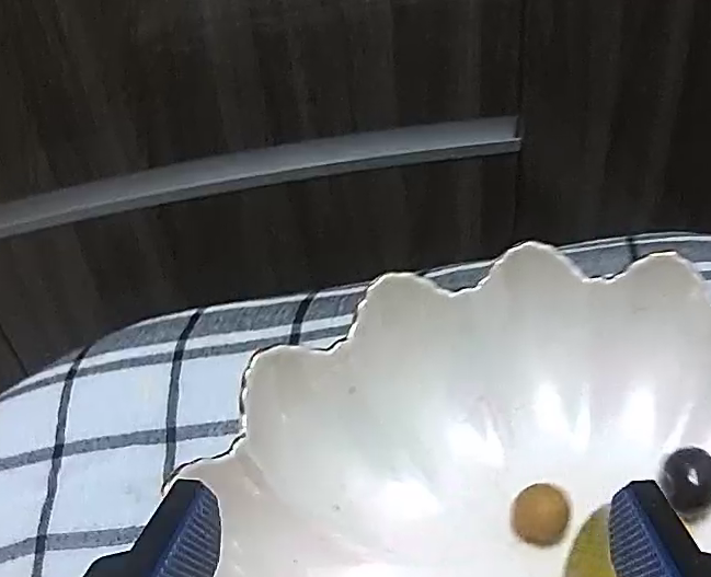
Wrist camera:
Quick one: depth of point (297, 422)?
25.1 cm.

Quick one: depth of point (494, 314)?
28.0 cm.

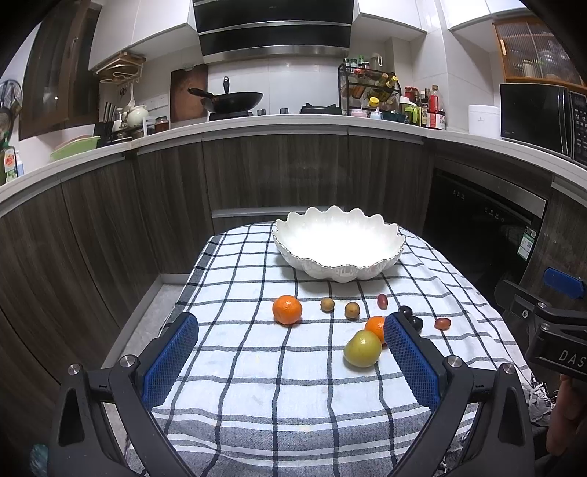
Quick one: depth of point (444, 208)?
75.9 cm.

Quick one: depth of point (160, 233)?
97.9 cm.

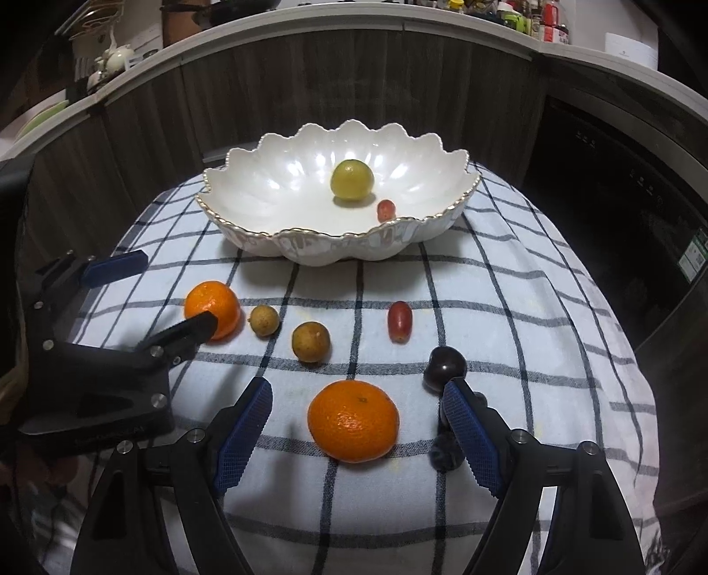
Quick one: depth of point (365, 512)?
11.4 cm.

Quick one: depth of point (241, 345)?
18.4 cm.

